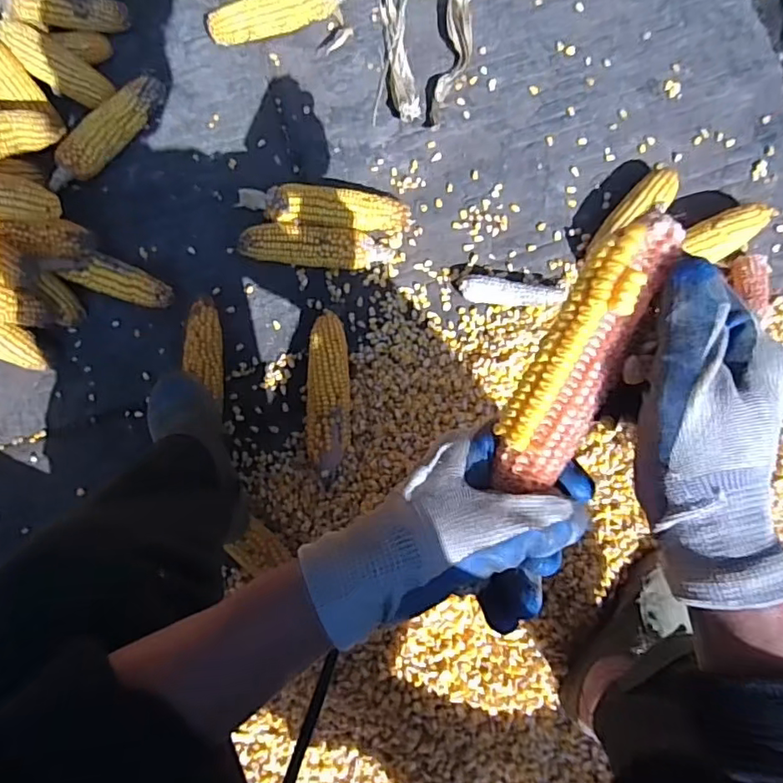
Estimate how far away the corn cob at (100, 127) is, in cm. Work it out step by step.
Edge pixels: (49, 185), (160, 81)
Real size ≈ 23.0 cm
Size in the image = sqrt((160 - 49)^2 + (185 - 81)^2) = 152 px
Focal length ≈ 550 px
Depth = focal length * real size / size in the image = 550 * 23.0 / 152 = 83.2 cm
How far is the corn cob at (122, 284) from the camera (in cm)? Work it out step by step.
Edge pixels: (60, 269), (169, 305)
Real size ≈ 16.6 cm
Size in the image = sqrt((169 - 60)^2 + (305 - 269)^2) = 115 px
Depth = focal length * real size / size in the image = 550 * 16.6 / 115 = 79.4 cm
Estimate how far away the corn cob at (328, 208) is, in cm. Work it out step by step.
Edge pixels: (265, 198), (410, 215)
Real size ≈ 20.6 cm
Size in the image = sqrt((410 - 265)^2 + (215 - 198)^2) = 146 px
Depth = focal length * real size / size in the image = 550 * 20.6 / 146 = 77.6 cm
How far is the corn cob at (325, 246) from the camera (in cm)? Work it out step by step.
Edge pixels: (238, 239), (392, 256)
Real size ≈ 21.9 cm
Size in the image = sqrt((392 - 238)^2 + (256 - 239)^2) = 155 px
Depth = focal length * real size / size in the image = 550 * 21.9 / 155 = 77.7 cm
